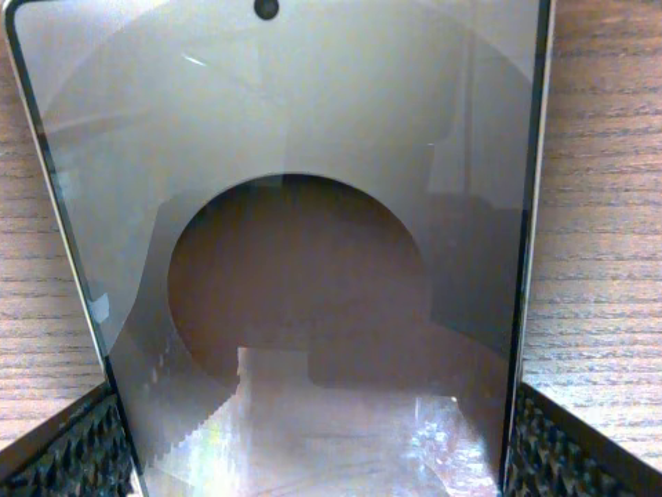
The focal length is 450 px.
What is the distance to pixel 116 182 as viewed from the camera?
0.246ft

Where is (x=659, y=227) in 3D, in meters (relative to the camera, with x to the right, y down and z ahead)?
(0.059, -0.004, 0.080)

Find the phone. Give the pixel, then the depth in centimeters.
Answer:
(295, 207), 7.7 centimeters

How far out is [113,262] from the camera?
0.263 feet

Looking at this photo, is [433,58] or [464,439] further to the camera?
[464,439]

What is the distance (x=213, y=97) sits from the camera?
0.07m

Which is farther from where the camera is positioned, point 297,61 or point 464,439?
point 464,439

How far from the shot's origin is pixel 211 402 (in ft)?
0.29

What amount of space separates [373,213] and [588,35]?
4.3 centimetres

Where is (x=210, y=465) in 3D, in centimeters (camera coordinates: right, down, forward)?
(-2.6, 4.6, 9.4)

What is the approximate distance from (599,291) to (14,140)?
4.33 inches

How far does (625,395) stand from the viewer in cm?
9.4

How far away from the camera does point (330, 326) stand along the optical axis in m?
0.09

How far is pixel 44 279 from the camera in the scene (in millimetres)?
86

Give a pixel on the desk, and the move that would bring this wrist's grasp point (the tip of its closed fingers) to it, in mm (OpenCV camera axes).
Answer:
(655,207), offset (59, -41, -16)

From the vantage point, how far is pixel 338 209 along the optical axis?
0.252 ft

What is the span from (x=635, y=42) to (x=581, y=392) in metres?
0.07

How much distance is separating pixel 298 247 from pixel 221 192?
16mm
